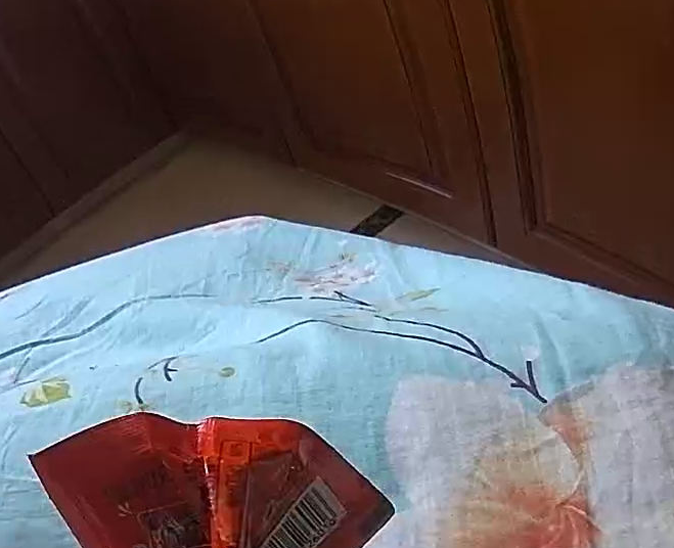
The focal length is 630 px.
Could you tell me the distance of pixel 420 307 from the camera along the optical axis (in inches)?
7.72

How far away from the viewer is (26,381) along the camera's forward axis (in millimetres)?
229

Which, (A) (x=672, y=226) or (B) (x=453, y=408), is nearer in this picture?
(B) (x=453, y=408)

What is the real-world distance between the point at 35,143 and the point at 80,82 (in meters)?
0.16

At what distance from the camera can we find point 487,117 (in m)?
0.70

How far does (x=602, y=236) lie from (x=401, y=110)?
0.30 m

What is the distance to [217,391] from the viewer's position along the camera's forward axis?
188 millimetres

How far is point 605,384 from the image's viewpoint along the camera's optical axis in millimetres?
151

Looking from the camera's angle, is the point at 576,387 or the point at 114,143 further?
the point at 114,143

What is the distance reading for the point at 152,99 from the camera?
4.320 ft

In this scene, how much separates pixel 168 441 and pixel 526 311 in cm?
11.4

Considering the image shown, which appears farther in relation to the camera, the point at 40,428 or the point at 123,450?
the point at 40,428

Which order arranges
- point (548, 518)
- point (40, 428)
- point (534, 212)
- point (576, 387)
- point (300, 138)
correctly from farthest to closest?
point (300, 138) → point (534, 212) → point (40, 428) → point (576, 387) → point (548, 518)

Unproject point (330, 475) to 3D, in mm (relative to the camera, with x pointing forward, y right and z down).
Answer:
(117, -1, 39)

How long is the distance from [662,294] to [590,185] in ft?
0.46

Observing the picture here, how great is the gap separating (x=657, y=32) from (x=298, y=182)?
72.0cm

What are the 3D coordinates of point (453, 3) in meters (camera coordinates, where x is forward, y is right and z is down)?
(0.620, 0.131, -0.290)

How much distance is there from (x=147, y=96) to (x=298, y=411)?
1278 millimetres

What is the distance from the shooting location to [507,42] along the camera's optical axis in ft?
1.99

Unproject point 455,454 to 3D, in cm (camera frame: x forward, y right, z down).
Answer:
(14.9, 3.0, 4.3)

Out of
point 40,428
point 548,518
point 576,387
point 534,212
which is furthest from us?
point 534,212

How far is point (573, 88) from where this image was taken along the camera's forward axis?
57.8 cm

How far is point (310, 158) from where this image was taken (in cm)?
106.0
